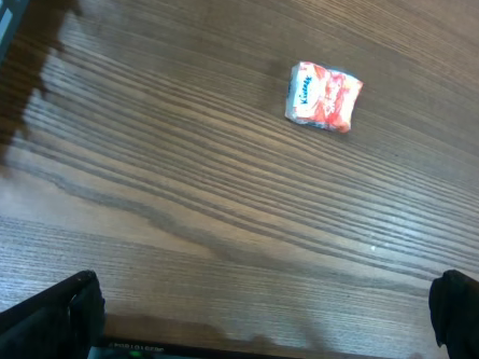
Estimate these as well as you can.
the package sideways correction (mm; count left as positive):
-52
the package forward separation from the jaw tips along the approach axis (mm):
263
